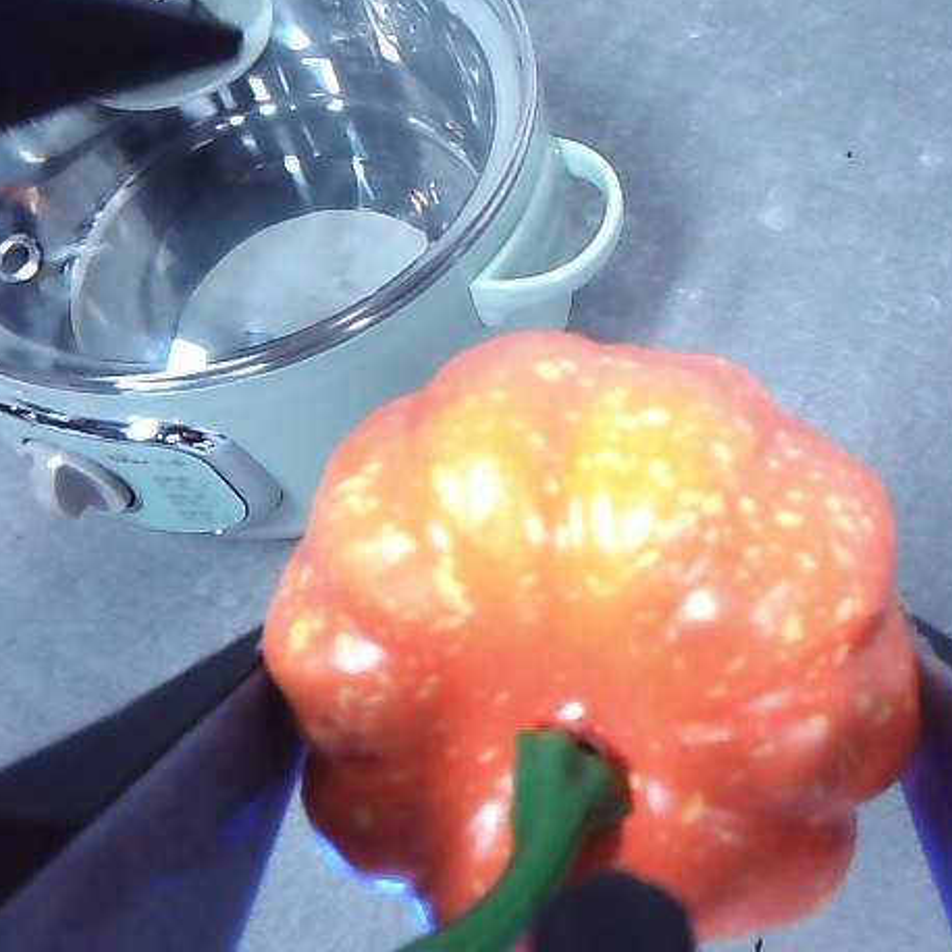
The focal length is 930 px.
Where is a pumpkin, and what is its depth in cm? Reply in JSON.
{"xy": [593, 643], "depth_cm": 8.7}
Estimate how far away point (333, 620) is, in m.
0.092
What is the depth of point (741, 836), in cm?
7.1
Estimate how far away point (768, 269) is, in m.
0.468
